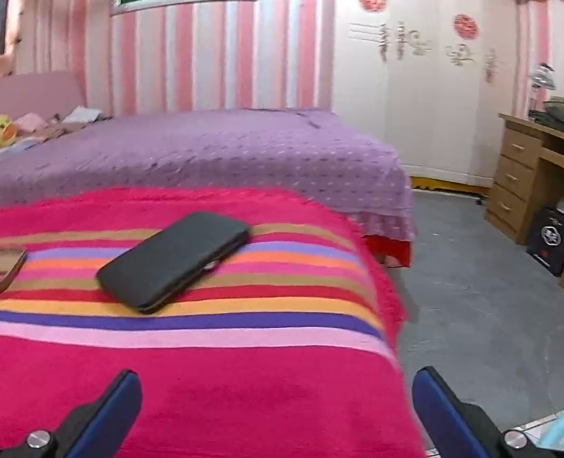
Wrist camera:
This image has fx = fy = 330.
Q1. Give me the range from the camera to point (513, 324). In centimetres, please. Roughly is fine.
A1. 99

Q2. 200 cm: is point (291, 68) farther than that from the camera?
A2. Yes

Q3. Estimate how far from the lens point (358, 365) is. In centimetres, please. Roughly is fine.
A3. 20

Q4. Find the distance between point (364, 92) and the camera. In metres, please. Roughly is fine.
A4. 2.16

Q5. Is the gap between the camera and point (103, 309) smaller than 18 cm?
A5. No

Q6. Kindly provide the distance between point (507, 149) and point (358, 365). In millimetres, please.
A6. 2142

